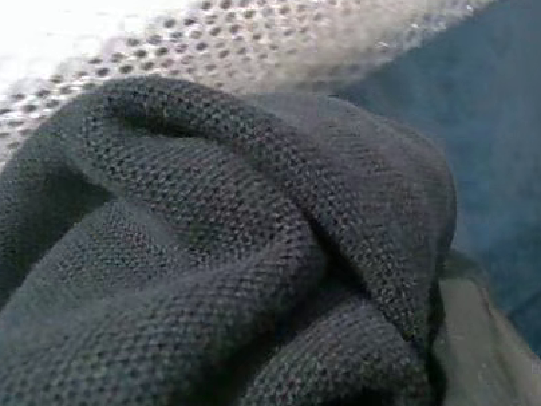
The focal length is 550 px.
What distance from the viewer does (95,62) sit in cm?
20.9

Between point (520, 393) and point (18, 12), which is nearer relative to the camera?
point (520, 393)

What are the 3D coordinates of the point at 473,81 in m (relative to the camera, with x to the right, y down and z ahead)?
(0.117, -0.071, 0.306)

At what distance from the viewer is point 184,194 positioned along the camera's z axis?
62 millimetres

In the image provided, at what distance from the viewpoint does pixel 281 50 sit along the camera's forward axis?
0.241 metres

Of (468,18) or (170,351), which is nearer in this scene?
(170,351)

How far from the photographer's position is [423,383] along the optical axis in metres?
0.058

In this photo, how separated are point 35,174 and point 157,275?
0.029 metres

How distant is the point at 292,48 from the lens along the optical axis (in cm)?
24.3

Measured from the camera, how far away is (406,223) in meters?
0.067

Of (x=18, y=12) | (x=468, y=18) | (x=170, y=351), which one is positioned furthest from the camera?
(x=468, y=18)

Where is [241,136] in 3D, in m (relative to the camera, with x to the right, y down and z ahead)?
(-0.003, -0.008, 0.062)

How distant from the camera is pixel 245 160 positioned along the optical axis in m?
0.063

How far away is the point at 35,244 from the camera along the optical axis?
0.088m

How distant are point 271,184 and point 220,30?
0.175 metres

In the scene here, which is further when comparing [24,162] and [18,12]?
[18,12]

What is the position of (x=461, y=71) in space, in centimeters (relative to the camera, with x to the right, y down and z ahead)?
(10.8, -7.4, 30.0)

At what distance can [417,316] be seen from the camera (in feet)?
0.201

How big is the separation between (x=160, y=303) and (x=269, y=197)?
16 mm

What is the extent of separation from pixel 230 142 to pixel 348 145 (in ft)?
0.053

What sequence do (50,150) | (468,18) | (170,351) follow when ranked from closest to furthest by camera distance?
1. (170,351)
2. (50,150)
3. (468,18)

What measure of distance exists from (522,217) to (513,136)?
0.186ft
